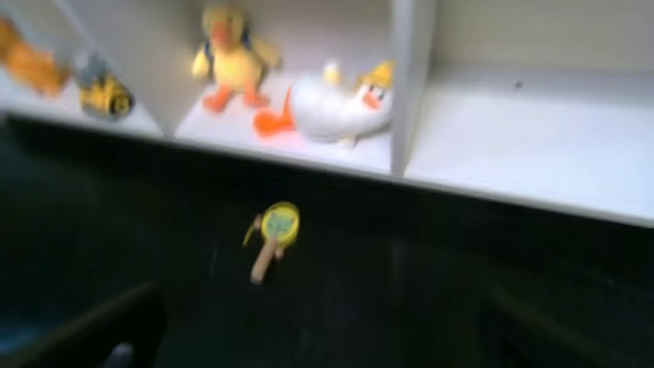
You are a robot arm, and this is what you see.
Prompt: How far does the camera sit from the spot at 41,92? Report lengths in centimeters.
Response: About 54.6 centimeters from the camera.

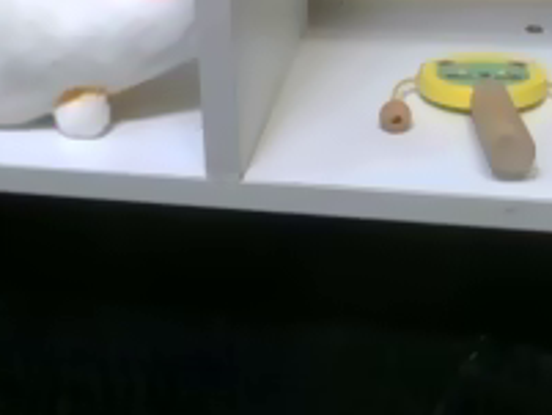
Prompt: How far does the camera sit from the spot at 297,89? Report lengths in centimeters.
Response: About 38.6 centimeters from the camera.

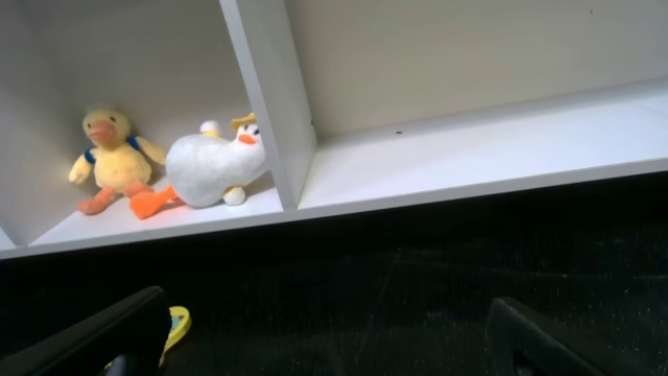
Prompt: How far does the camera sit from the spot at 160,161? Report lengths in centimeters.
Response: About 46.2 centimeters from the camera.

